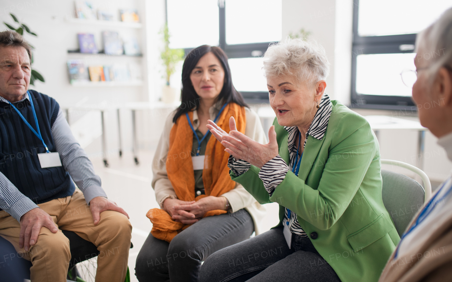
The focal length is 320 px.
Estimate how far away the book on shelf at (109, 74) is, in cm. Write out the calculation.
Opposite edges: (107, 65), (110, 81)
Actual size: about 26.5 cm
Size in pixels = sqrt((110 - 107)^2 + (81 - 65)^2) = 16 px
Depth = focal length * actual size / size in pixels = 320 * 26.5 / 16 = 530.0 cm
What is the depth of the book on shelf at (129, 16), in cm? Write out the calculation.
Opposite edges: (120, 15), (138, 15)
Actual size: about 31.0 cm
Size in pixels = 138 - 120 = 18 px
Depth = focal length * actual size / size in pixels = 320 * 31.0 / 18 = 551.1 cm
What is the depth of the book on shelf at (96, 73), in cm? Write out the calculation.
Opposite edges: (89, 73), (103, 73)
Actual size: about 24.2 cm
Size in pixels = 103 - 89 = 14 px
Depth = focal length * actual size / size in pixels = 320 * 24.2 / 14 = 553.1 cm
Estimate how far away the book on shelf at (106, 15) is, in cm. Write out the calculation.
Opposite edges: (97, 14), (114, 16)
Actual size: about 28.3 cm
Size in pixels = sqrt((114 - 97)^2 + (16 - 14)^2) = 17 px
Depth = focal length * actual size / size in pixels = 320 * 28.3 / 17 = 532.7 cm
